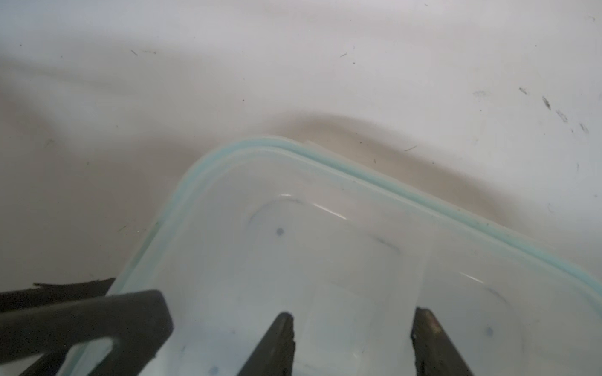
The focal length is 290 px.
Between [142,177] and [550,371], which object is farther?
[142,177]

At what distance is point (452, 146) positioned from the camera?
7.70 inches

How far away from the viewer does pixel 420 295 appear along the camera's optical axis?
170 mm

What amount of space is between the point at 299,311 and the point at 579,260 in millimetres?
184

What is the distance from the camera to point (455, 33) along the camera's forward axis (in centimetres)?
22.6

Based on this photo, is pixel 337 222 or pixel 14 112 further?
pixel 14 112

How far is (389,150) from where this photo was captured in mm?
200

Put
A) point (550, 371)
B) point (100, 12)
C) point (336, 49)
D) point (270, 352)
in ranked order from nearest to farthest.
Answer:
point (270, 352) < point (550, 371) < point (336, 49) < point (100, 12)

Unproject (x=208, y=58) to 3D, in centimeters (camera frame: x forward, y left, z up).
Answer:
(23.8, 7.1, 9.7)

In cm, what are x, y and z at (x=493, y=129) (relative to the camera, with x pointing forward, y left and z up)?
(19.6, -14.8, 4.2)

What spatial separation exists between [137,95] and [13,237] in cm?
10.7

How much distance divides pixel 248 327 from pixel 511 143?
21.5 centimetres

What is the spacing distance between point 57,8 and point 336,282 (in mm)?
304

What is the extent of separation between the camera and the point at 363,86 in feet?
0.71

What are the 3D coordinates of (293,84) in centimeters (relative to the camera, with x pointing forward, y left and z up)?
(22.4, 0.4, 7.6)

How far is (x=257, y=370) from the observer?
3.03 inches

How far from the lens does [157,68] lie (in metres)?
0.24

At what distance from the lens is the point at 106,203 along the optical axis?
0.21 metres

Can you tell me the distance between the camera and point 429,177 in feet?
0.63

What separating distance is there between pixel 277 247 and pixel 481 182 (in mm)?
146

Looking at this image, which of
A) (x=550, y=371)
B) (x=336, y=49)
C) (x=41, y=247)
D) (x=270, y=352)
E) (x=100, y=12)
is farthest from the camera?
(x=100, y=12)

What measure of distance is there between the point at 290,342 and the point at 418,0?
27.6 centimetres

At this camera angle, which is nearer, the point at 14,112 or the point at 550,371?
the point at 550,371
